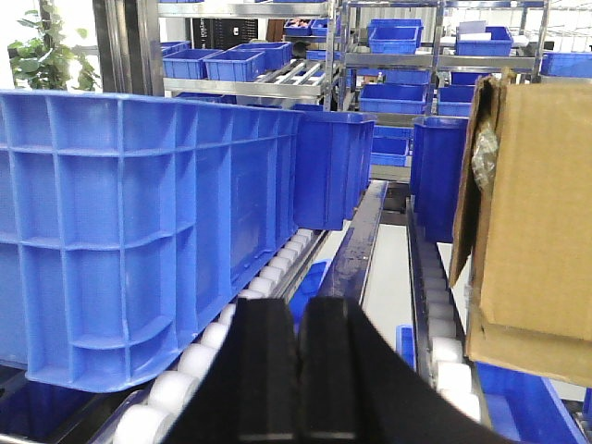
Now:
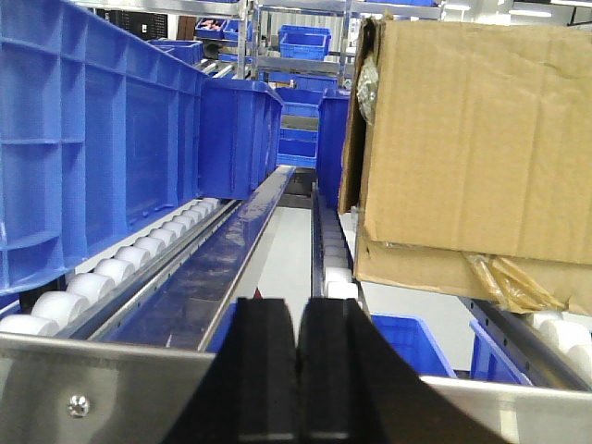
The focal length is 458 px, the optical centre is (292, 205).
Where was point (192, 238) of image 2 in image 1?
[290, 281]
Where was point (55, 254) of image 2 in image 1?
[169, 336]
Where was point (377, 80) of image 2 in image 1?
[496, 150]
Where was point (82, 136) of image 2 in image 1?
[194, 219]
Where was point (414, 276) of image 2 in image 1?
[538, 361]
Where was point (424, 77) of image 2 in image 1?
[553, 147]
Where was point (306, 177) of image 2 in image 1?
[399, 191]
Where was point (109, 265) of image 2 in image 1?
[215, 331]
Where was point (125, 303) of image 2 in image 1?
hidden
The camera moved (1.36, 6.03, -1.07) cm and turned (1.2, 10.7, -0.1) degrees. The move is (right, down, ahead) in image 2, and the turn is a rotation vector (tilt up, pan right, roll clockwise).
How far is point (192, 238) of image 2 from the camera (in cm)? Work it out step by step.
Same point in image 1: (290, 281)
Lens distortion: small
Without the rotation = (290, 281) rotated by (-1.2, -10.7, 0.1) degrees = (203, 292)
Shift in y = 292 - 238 = 54 px
Pixels from centre = 292 - 205 = 87 px
Depth = (focal length × move down - pixels from centre × move ahead) / shift = (458 × 6.03 - 87 × (-1.07)) / 54 = (2761.74 - (-93.09)) / 54 = 2854.83 / 54 = 52.9 cm
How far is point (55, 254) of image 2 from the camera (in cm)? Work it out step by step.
Same point in image 1: (169, 336)
Lens distortion: small
Without the rotation = (169, 336) rotated by (-1.2, -10.7, 0.1) degrees = (70, 356)
Shift in y = 356 - 254 = 102 px
Pixels from centre = 356 - 205 = 151 px
Depth = (focal length × move down - pixels from centre × move ahead) / shift = (458 × 6.03 - 151 × (-1.07)) / 102 = (2761.74 - (-161.57)) / 102 = 2923.31 / 102 = 28.7 cm
